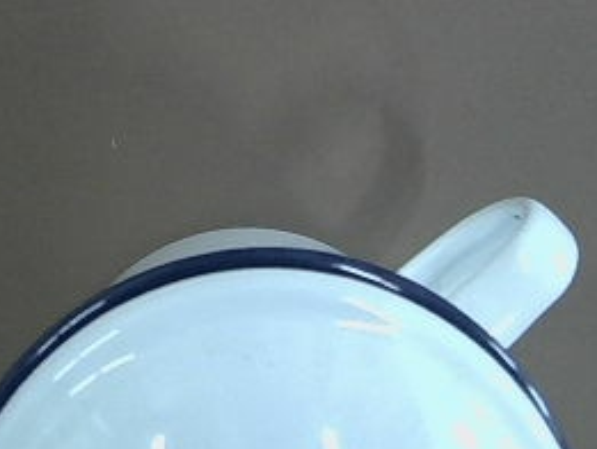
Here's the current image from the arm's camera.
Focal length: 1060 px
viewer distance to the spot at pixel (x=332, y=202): 28.1 cm
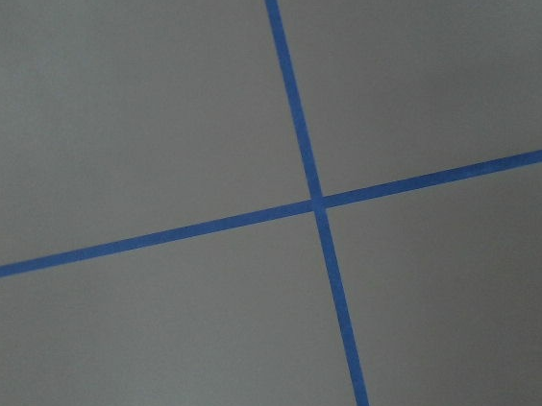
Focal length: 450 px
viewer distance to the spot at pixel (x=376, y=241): 36.4 cm
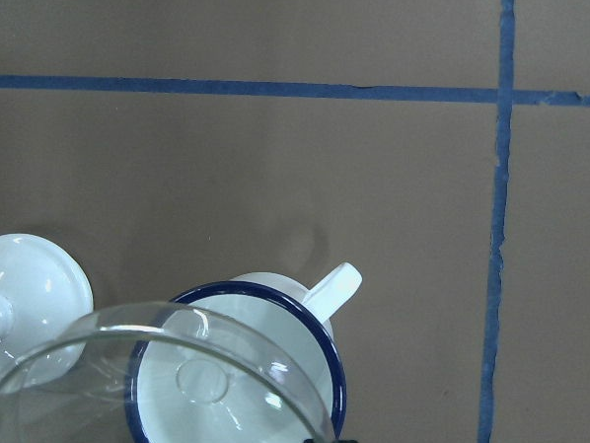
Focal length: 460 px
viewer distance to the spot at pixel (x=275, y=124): 32.2 cm
